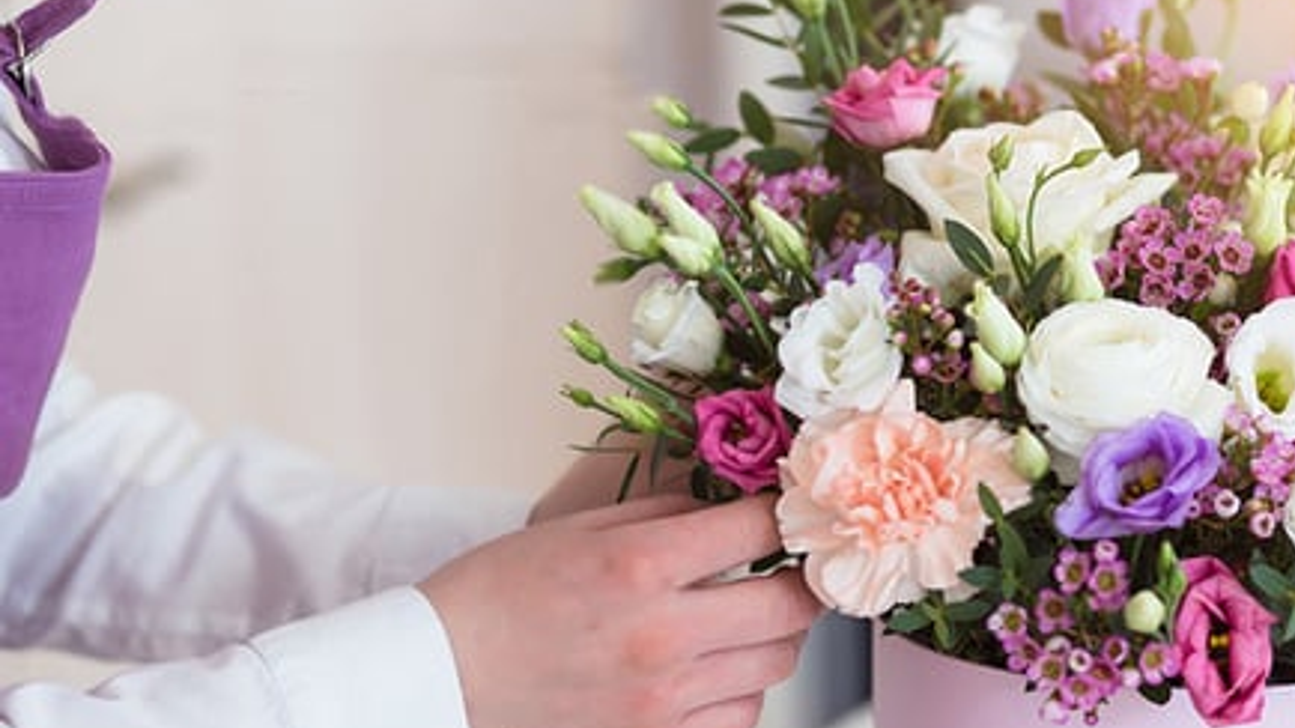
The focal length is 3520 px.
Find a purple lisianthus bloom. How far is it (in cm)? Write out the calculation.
Location: (1138, 478)
Edges: (1057, 529), (1209, 440)
Apparent size = sqrt((1209 - 1057)**2 + (529 - 440)**2) = 176 px
Real size ~ 5.5 cm
Distance = focal length * real size / apparent size = 3520 * 5.5 / 176 = 110.0 cm
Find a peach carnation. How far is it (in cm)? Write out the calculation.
Location: (890, 502)
Edges: (792, 550), (1010, 443)
Apparent size = sqrt((1010 - 792)**2 + (550 - 443)**2) = 243 px
Real size ~ 7.7 cm
Distance = focal length * real size / apparent size = 3520 * 7.7 / 243 = 111.5 cm
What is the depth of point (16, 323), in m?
1.250
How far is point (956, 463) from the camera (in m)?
1.111
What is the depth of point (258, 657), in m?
1.183
